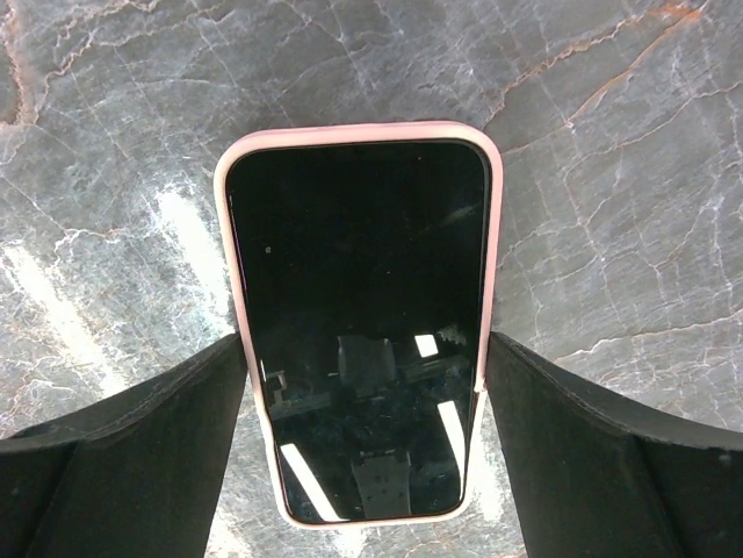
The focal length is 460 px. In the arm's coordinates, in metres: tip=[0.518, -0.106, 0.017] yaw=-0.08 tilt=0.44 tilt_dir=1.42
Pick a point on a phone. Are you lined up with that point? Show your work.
Phone: pixel (361, 292)
Going straight down, the gripper lands at: (363, 343)
Gap right in the picture ≈ -0.001 m
Gap up in the picture ≈ 0.022 m
Picture right, in the arm's axes = (cos(yaw), sin(yaw)) = (cos(-0.08), sin(-0.08)) = (0.997, -0.080)
Picture up, in the arm's axes = (-sin(yaw), cos(yaw)) = (0.080, 0.997)
Move = gap right × picture right + gap up × picture up = -0.001 × (0.997, -0.080) + 0.022 × (0.080, 0.997) = (0.001, 0.022) m
Target = tip + move = (0.518, -0.106) + (0.001, 0.022) = (0.519, -0.084) m
Length of the move = √(0.001² + 0.022²) = 0.022 m
Lined up (within 0.02 m)? 0.022 ≥ 0.02, so no
